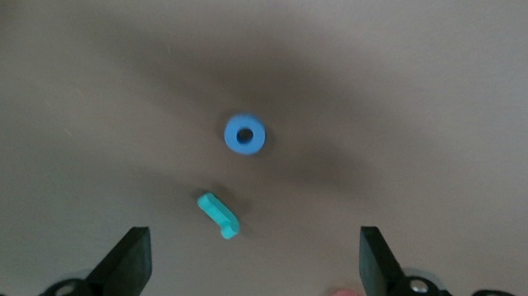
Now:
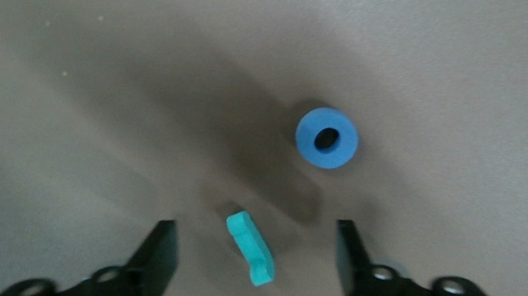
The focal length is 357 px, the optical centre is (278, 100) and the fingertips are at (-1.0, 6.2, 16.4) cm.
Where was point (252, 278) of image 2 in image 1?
[223, 234]
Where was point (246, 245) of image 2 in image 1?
[214, 214]
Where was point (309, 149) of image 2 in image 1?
[235, 144]
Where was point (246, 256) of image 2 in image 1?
[216, 222]
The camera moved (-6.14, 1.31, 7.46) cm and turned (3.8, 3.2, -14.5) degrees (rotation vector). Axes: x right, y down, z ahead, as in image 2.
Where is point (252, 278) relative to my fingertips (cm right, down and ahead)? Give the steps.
In image 1: (223, 234)
Lens distortion: small
Corrected for the turn = (223, 234) rotated by (-3.8, -3.2, 14.5) degrees = (165, 242)
Shift in x = 165 - 252 = -87 px
Pixels from centre = 165 - 278 = -113 px
Depth = (focal length × move right - pixels from centre × move ahead) / shift = (357 × (-6.14) - (-113) × 7.46) / (-87) = (-2191.98 - (-842.98)) / (-87) = -1349 / (-87) = 15.5 cm
Right of the camera = (x - centre x) × depth / focal length = (252 - 278) × 15.5 / 357 = -1.1 cm
Down from the camera = (y - centre y) × depth / focal length = (278 - 100) × 15.5 / 357 = 7.7 cm
Offset = (right, down, depth) - fingertips = (-1.1, 7.7, 15.5) - (-1.0, 6.2, 16.4) = (-0.1, 1.5, -0.9) cm
Would closing now pinch that exact spot? maybe
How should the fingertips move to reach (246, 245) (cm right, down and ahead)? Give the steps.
In image 1: (214, 214)
Lens distortion: small
Corrected for the turn = (214, 214) rotated by (-3.8, -3.2, 14.5) degrees = (161, 219)
Shift in x = 161 - 246 = -85 px
Pixels from centre = 161 - 278 = -117 px
Depth = (focal length × move right - pixels from centre × move ahead) / shift = (357 × (-6.14) - (-117) × 7.46) / (-85) = (-2191.98 - (-872.82)) / (-85) = -1319.16 / (-85) = 15.5 cm
Right of the camera = (x - centre x) × depth / focal length = (246 - 278) × 15.5 / 357 = -1.4 cm
Down from the camera = (y - centre y) × depth / focal length = (245 - 100) × 15.5 / 357 = 6.3 cm
Offset = (right, down, depth) - fingertips = (-1.4, 6.3, 15.5) - (-1.0, 6.2, 16.4) = (-0.4, 0.1, -0.9) cm
Would closing now pinch that exact spot? yes
